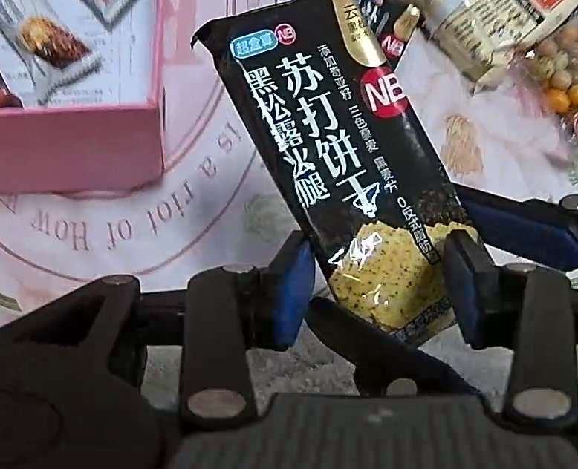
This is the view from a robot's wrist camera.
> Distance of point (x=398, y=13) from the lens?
Around 362 millimeters.
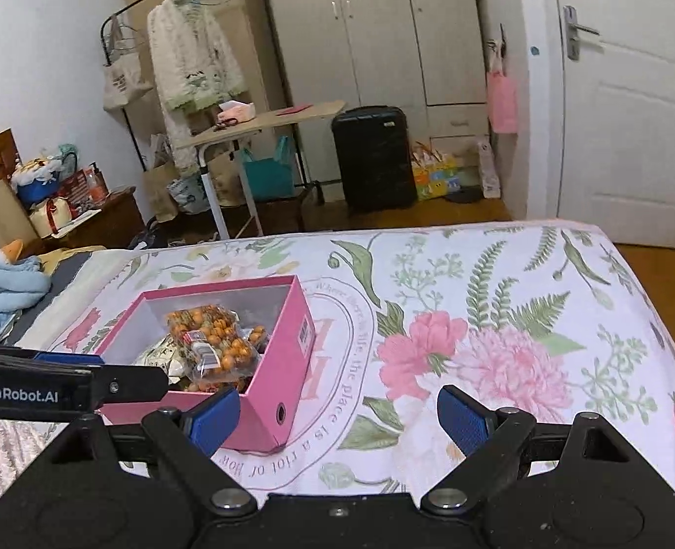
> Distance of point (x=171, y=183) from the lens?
Around 1821 millimeters.
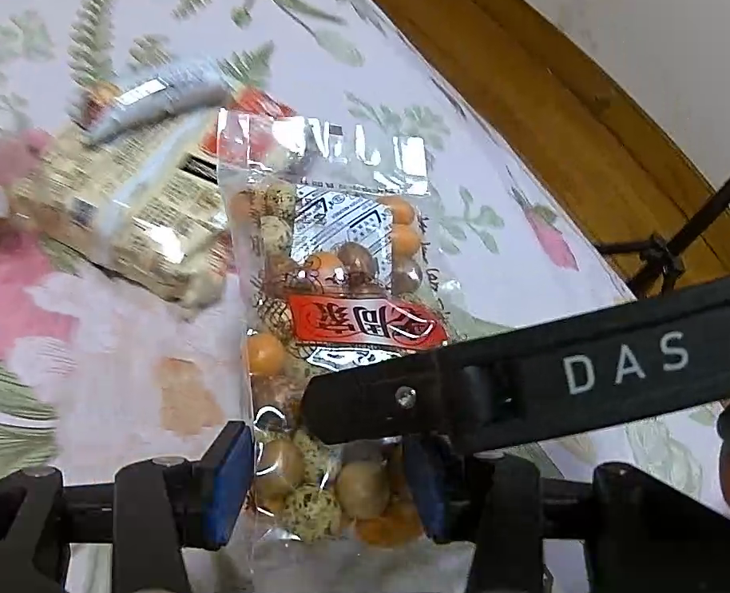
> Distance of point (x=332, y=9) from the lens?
Around 535 millimeters.
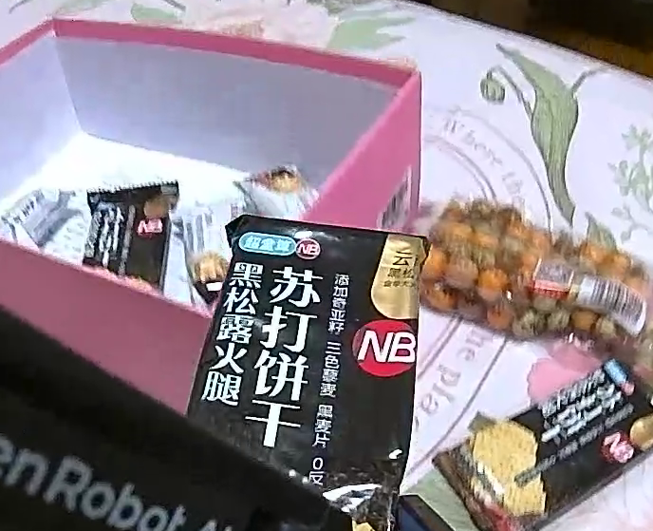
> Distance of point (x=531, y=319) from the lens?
Around 372 millimeters.
